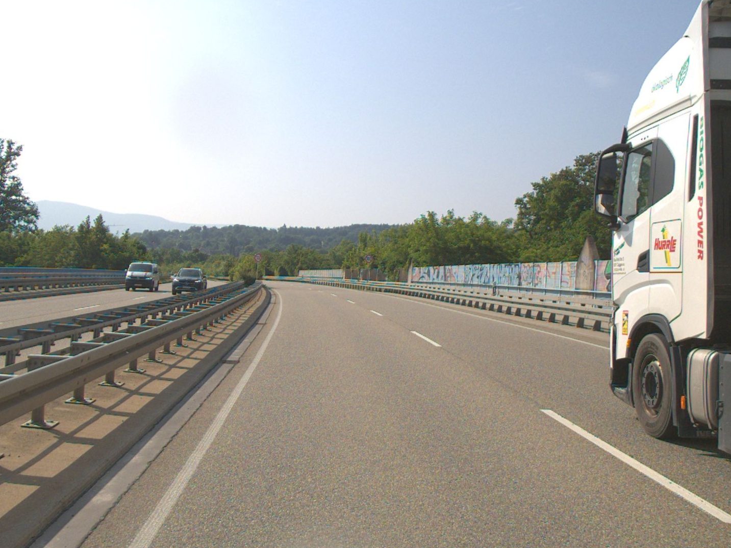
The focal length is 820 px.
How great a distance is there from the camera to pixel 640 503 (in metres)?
5.71

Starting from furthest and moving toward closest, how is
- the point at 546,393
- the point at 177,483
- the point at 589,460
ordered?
the point at 546,393, the point at 589,460, the point at 177,483

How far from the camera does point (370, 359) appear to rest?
14.6m

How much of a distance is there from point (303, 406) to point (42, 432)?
3203 millimetres

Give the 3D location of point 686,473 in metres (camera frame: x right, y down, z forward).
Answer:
(2.54, 1.50, 6.59)

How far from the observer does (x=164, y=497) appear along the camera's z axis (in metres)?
5.57

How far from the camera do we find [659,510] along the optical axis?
550 centimetres

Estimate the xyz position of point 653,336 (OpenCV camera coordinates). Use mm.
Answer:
(2902, 600, 8408)

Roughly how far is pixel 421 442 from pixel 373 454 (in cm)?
70

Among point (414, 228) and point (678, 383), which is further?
point (414, 228)

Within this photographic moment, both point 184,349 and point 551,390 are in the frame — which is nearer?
point 551,390

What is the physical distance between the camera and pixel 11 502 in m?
5.07

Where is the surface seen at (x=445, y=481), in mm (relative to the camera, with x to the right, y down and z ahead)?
(592, 1481, 6173)

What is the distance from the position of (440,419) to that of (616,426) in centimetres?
181

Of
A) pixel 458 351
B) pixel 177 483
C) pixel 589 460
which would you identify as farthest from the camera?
pixel 458 351

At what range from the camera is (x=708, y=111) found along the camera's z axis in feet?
23.9

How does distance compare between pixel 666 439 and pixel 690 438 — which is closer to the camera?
pixel 690 438

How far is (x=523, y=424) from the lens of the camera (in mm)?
8581

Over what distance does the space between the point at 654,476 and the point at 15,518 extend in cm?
460

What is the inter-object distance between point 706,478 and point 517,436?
6.39 feet

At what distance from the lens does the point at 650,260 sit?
27.6 ft

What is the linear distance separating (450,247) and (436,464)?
58.5 metres

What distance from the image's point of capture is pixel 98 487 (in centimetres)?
573
